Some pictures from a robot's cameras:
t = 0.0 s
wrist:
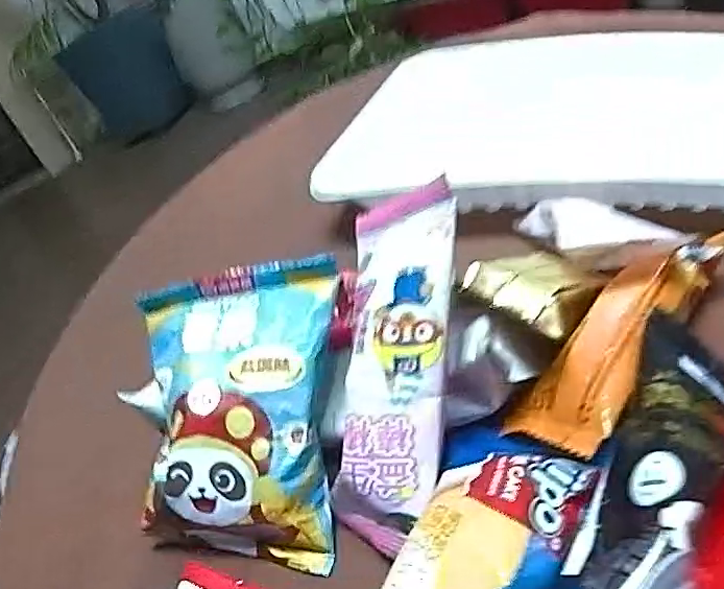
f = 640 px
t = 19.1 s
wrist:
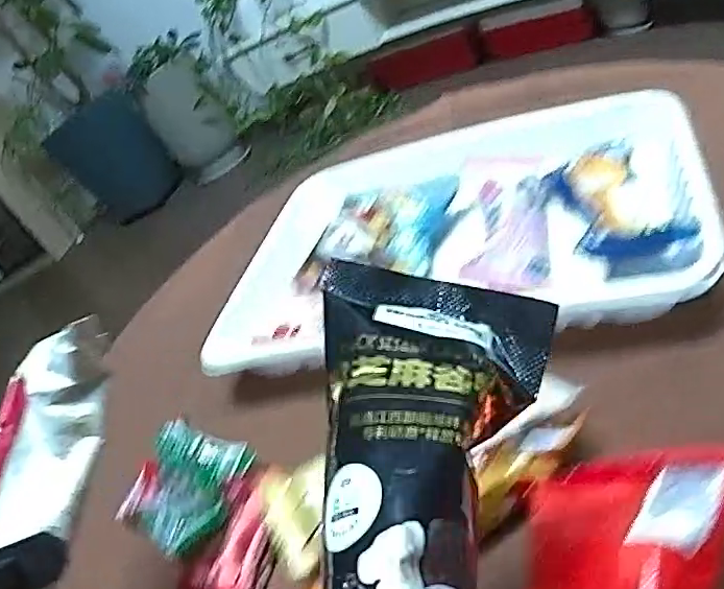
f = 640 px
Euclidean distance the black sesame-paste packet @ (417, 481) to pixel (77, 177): 2.69 m
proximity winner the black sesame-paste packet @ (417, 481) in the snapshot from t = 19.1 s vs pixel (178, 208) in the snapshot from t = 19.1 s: The black sesame-paste packet @ (417, 481) in the snapshot from t = 19.1 s
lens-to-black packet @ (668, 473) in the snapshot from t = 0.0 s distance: 0.15 m
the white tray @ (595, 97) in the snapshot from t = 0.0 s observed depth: 0.40 m
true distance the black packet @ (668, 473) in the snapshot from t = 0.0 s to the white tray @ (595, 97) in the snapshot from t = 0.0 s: 0.32 m
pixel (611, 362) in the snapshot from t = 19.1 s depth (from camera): 0.26 m
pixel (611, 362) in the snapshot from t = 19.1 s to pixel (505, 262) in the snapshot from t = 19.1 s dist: 0.09 m
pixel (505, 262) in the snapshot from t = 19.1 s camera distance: 0.32 m
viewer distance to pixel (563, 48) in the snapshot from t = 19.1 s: 1.87 m
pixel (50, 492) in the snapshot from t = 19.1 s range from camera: 0.21 m
